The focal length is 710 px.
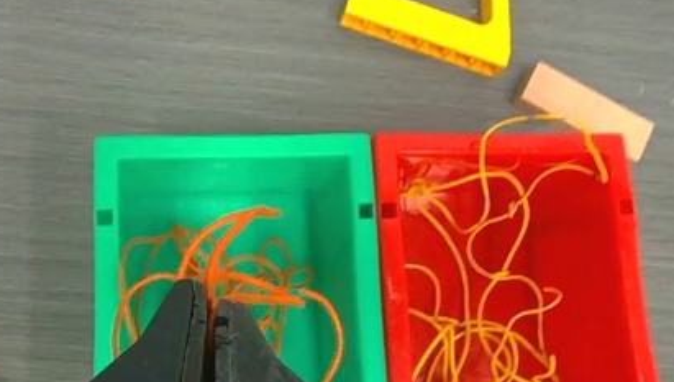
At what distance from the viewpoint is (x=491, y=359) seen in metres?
0.374

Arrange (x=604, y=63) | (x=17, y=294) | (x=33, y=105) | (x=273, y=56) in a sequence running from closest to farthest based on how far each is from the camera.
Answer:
(x=17, y=294) → (x=33, y=105) → (x=273, y=56) → (x=604, y=63)

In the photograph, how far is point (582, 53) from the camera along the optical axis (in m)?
0.447

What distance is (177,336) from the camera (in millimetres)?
110

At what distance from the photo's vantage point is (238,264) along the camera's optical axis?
365mm

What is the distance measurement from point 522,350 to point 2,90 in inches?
12.06

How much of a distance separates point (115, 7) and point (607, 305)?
29.3 centimetres

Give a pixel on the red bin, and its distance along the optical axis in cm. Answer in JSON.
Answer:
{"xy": [597, 291], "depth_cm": 35.1}

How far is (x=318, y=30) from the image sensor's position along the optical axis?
41.0 cm

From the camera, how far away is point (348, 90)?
40.6 cm

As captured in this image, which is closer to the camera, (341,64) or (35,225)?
(35,225)

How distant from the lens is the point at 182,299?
5.22 inches

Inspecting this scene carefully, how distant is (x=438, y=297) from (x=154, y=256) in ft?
0.494

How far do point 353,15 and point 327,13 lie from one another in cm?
1.6

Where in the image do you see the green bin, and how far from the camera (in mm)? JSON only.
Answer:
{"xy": [220, 154], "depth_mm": 301}

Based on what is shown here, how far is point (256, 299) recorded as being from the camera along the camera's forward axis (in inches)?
13.99

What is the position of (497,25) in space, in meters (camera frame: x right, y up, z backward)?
(0.087, 0.092, -0.419)

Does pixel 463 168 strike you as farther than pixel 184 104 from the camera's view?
No

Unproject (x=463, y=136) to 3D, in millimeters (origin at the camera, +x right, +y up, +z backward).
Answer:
(54, 24, -329)
